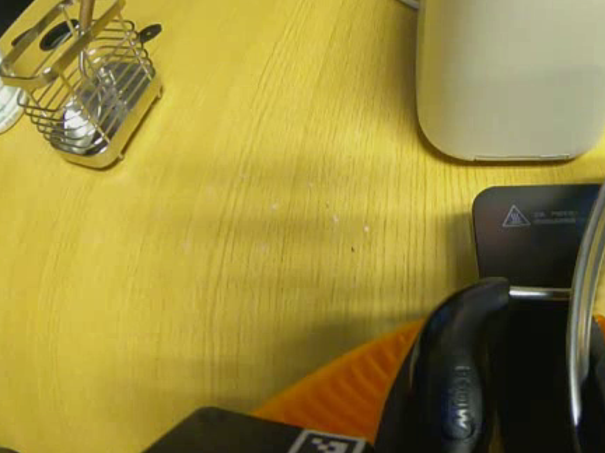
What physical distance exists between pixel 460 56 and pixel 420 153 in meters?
0.103

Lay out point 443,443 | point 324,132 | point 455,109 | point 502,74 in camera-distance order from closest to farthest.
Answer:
point 443,443, point 502,74, point 455,109, point 324,132

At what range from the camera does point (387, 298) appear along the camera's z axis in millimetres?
248

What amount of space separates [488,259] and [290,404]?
12.6 centimetres

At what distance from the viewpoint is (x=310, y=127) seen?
317 millimetres

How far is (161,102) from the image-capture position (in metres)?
0.357

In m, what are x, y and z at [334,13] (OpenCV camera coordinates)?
(0.016, -0.220, 0.383)

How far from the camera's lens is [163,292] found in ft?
0.902

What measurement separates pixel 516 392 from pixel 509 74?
6.67 inches

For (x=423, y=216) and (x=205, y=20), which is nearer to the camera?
(x=423, y=216)

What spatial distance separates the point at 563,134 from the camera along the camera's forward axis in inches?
9.06

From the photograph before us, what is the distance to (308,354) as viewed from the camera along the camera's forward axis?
24.1cm

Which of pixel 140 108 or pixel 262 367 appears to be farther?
pixel 140 108

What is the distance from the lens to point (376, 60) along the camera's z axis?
34.2 centimetres

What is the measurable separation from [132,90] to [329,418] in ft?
1.002

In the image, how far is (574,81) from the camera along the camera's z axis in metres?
0.189

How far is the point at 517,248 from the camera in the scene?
186 mm

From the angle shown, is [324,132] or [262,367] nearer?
[262,367]

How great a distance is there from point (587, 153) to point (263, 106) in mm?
239

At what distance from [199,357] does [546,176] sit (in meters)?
0.254

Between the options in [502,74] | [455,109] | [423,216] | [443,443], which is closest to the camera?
[443,443]

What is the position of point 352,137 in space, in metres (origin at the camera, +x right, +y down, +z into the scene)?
(0.034, -0.069, 0.307)

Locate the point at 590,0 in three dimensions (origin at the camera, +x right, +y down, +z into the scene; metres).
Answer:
(0.116, -0.109, 0.140)
